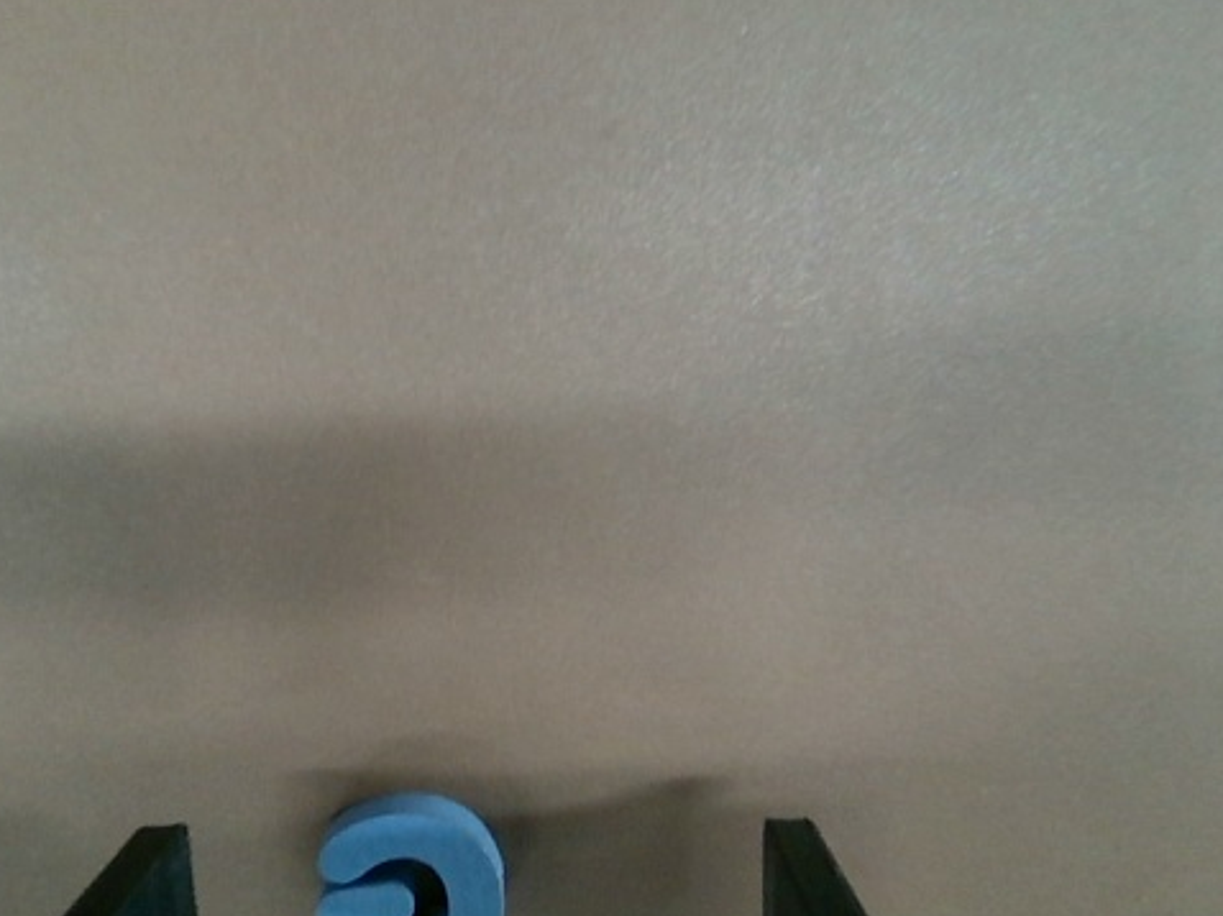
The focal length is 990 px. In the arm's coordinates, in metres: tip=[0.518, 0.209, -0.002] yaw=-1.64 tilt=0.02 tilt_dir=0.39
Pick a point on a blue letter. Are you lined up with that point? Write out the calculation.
Blue letter: at (413, 891)
Going straight down, the gripper lands at: (477, 843)
Error right in the image ≈ -0.011 m
Error up in the image ≈ -0.009 m
Image right, in the arm's axes = (cos(yaw), sin(yaw)) = (cos(-1.64), sin(-1.64)) = (-0.069, -0.998)
Image up, in the arm's axes = (-sin(yaw), cos(yaw)) = (0.998, -0.069)
Move = error right × image right + error up × image up = -0.011 × (-0.069, -0.998) + (-0.009) × (0.998, -0.069) = (-0.008, 0.012) m
Goal = tip + move = (0.518, 0.209) + (-0.008, 0.012) = (0.510, 0.221) m
Distance to move = √((-0.008)² + 0.012²) = 0.014 m
Lined up (within 0.02 m)? 0.014 < 0.02, so yes
